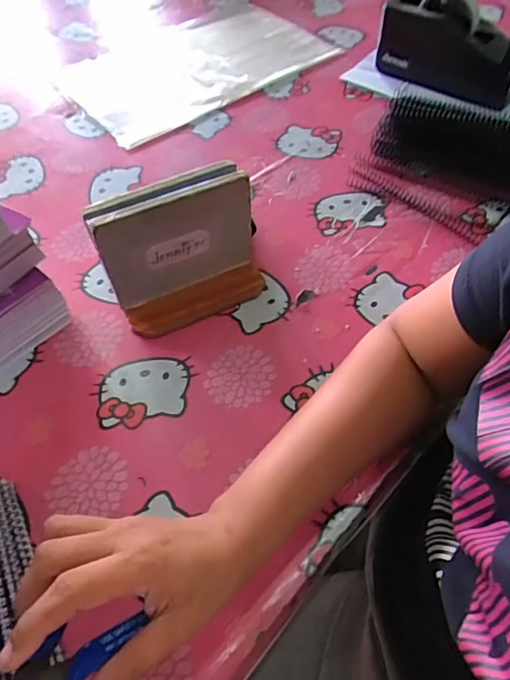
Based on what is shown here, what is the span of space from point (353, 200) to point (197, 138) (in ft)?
0.786

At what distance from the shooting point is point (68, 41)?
35.61 inches

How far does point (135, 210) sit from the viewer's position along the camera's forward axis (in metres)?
0.445

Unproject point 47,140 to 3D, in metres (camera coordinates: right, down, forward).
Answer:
(-0.280, -0.269, 0.693)

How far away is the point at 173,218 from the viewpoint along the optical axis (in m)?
0.467

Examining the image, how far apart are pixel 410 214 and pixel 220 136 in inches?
11.01

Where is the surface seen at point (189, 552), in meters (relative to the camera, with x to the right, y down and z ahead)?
(-0.035, 0.114, 0.271)

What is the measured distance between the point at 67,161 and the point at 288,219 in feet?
1.023

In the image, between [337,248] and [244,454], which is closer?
[244,454]

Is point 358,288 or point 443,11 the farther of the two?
point 443,11

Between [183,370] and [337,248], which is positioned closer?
[183,370]

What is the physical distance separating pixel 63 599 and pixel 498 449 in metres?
0.226

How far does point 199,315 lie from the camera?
51.8 centimetres

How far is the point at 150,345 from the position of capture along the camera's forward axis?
50.3cm

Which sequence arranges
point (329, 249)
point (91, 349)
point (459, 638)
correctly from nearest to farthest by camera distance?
point (459, 638) → point (91, 349) → point (329, 249)

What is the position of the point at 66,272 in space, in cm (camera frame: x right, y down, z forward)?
(-20.8, -7.4, 56.5)

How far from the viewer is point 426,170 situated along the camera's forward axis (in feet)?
2.066

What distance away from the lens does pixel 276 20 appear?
0.874m

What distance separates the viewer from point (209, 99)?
2.431 ft

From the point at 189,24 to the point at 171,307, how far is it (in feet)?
1.972

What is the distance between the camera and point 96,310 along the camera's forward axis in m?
0.531

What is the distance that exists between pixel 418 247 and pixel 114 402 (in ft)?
1.193

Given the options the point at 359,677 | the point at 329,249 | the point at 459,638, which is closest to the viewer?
the point at 459,638
